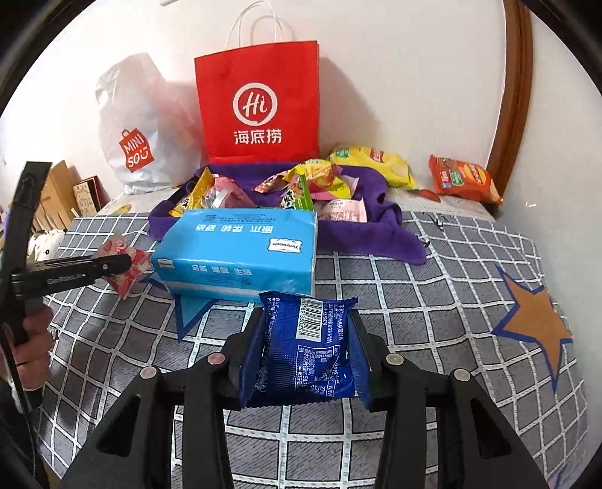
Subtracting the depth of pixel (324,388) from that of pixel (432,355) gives 3.0 in.
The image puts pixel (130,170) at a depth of 15.0 in.
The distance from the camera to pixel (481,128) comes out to 15.1 in.
